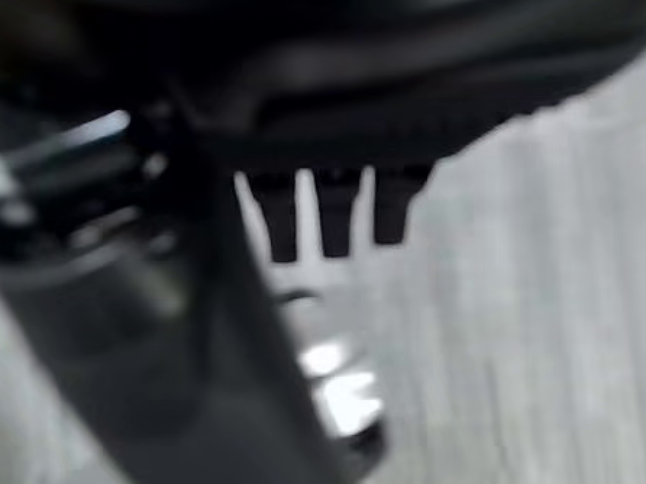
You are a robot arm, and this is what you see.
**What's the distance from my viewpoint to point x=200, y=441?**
2.9 in

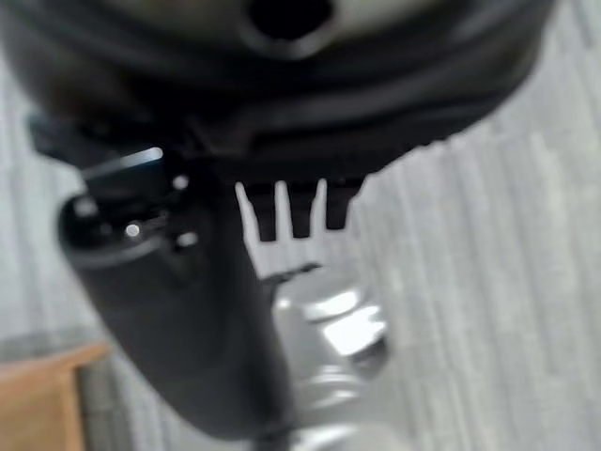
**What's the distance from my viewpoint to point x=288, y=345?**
9.4 in

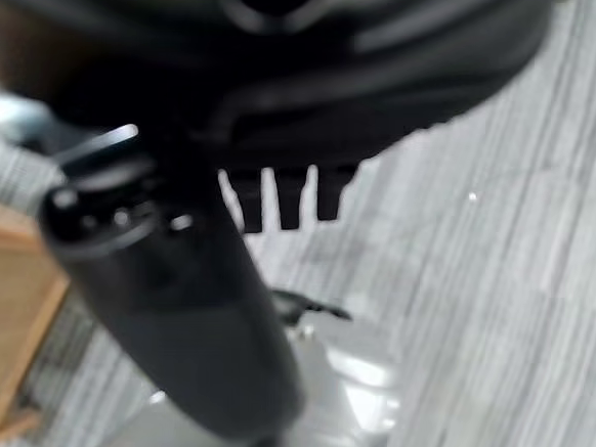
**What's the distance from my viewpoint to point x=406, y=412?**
25.6 in

